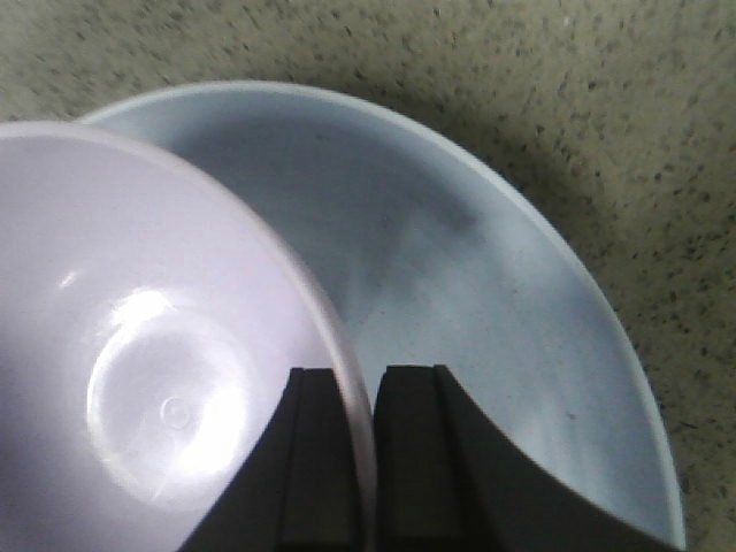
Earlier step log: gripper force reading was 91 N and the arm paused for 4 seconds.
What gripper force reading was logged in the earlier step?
91 N
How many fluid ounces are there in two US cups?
Two US cups equal 16 US fluid ounces.
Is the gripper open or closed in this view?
The gripper is closed, with its fingers pinched close together.
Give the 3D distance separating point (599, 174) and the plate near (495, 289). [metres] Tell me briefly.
About 0.046 metres.
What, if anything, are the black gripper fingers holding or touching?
The rim of a pale lavender bowl
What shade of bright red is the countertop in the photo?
It isn't red; it's speckled greyish-beige
